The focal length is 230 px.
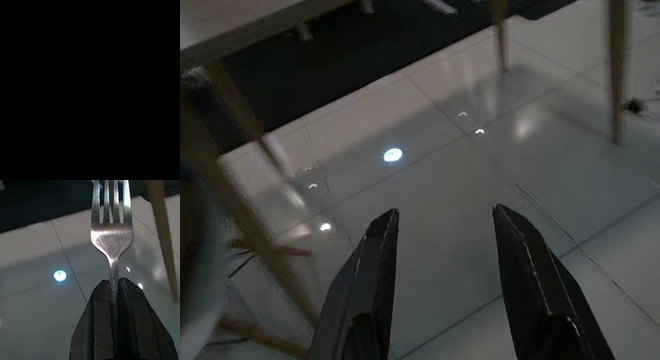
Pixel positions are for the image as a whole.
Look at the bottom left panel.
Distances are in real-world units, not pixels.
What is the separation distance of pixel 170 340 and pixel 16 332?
37.19 inches

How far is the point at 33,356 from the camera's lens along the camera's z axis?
0.860 metres

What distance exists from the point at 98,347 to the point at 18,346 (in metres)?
0.908

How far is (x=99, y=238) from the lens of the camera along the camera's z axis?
0.122m

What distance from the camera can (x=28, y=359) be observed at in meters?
0.854

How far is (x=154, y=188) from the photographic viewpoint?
0.677 meters

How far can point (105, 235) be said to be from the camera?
0.123 m

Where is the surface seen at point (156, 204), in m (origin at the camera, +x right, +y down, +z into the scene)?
(0.208, -0.205, 0.724)

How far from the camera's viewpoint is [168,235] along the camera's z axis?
800 mm

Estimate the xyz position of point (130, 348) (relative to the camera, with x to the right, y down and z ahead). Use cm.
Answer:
(1.3, 2.4, 7.4)

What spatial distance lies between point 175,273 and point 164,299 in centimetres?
13.2

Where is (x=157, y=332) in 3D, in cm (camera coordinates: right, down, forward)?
(2.2, 2.0, 7.8)

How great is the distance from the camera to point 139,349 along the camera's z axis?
0.226 ft

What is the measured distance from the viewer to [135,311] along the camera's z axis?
82 mm

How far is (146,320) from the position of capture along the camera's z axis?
79 millimetres
